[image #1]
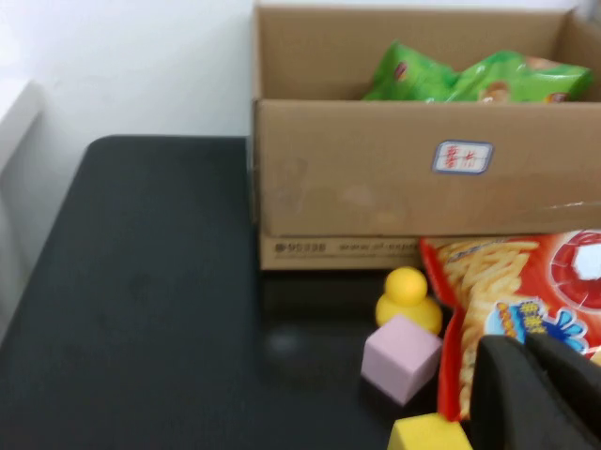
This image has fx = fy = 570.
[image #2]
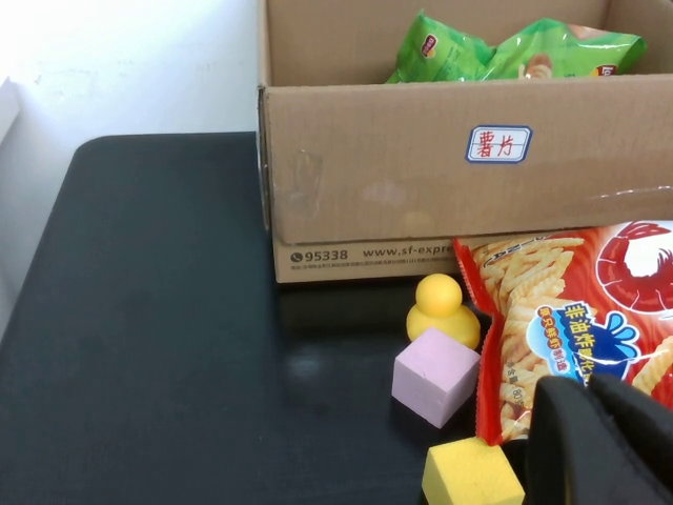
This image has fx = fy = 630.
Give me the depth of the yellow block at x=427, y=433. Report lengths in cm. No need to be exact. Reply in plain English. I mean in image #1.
Around 32 cm.
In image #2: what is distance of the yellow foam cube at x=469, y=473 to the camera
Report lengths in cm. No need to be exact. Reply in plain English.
It's roughly 31 cm from the lens.
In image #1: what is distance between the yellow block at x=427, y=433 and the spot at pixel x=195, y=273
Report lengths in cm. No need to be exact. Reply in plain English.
23 cm or so.
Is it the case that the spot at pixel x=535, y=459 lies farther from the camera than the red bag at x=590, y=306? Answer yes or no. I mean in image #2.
No
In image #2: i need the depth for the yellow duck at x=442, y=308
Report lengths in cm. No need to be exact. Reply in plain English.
Maybe 40 cm.
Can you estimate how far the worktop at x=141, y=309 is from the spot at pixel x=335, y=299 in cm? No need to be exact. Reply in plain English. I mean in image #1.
roughly 15 cm
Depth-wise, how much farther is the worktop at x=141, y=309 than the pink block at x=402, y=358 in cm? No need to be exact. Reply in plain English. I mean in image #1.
The worktop at x=141, y=309 is farther by 7 cm.
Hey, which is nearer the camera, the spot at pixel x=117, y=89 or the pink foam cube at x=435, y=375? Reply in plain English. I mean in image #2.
The pink foam cube at x=435, y=375 is closer.
